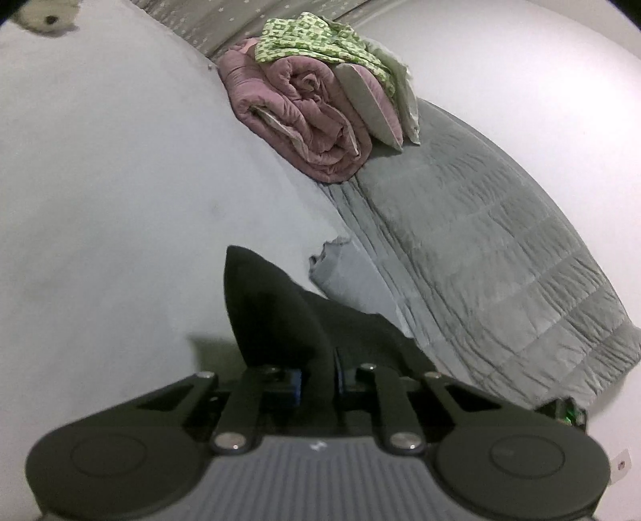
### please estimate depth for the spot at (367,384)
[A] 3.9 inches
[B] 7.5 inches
A

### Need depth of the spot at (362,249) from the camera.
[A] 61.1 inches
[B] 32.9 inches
B

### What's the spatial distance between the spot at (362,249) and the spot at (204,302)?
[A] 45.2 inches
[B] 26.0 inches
B

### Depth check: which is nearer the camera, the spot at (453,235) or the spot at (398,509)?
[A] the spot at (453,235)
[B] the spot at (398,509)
B

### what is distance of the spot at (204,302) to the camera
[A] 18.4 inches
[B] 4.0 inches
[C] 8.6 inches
C

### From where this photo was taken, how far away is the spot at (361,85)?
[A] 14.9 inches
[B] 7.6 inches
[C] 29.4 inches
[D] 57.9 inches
C

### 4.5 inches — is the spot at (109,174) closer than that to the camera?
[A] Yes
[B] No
B

